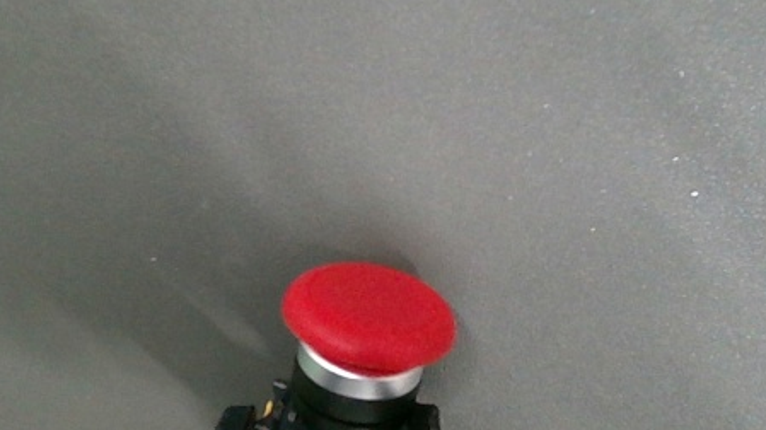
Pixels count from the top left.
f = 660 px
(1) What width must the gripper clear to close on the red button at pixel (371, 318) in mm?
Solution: 38
